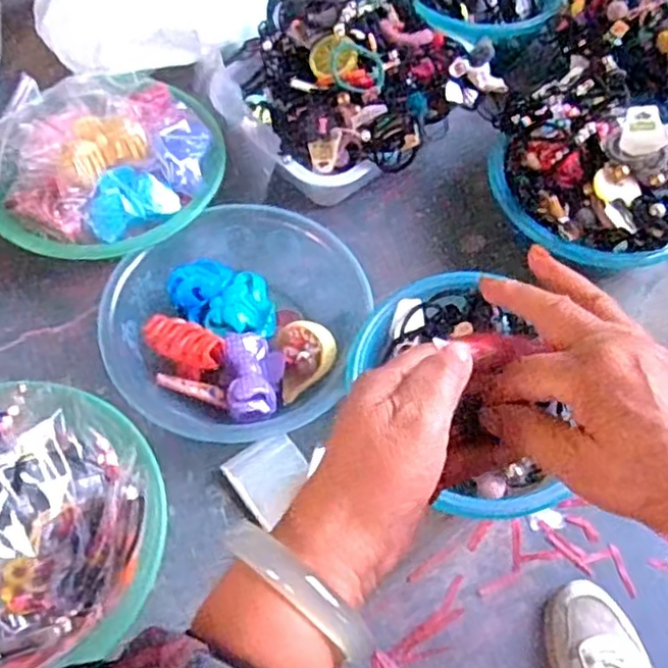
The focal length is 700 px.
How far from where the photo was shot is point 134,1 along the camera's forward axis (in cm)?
82.3

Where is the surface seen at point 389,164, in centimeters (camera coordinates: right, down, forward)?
(5.8, -17.9, 73.0)

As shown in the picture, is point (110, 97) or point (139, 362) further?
point (110, 97)

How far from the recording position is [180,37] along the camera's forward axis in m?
0.773

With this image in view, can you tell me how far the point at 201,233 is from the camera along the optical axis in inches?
27.81

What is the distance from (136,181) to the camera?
0.671 m

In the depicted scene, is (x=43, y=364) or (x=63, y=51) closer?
(x=43, y=364)

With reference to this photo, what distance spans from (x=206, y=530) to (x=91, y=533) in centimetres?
12.3

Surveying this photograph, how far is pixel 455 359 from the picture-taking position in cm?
30.6

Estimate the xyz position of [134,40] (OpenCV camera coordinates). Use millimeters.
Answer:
(-228, -337, 800)

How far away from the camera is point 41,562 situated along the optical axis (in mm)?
499

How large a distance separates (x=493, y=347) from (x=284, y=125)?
460 millimetres

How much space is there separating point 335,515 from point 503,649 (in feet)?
1.869

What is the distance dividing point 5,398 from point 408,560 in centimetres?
44.1

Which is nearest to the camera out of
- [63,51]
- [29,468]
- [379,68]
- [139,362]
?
[29,468]

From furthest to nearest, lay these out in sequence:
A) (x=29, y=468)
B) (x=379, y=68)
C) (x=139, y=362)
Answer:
(x=379, y=68) > (x=139, y=362) > (x=29, y=468)

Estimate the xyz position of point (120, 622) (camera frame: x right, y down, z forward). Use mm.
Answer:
(-155, 211, 522)

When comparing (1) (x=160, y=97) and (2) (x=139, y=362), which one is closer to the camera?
(2) (x=139, y=362)

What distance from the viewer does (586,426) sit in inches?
10.94

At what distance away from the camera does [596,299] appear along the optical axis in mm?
322

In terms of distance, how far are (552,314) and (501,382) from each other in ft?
0.132

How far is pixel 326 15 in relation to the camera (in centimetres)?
75.4

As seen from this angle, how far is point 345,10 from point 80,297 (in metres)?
0.411
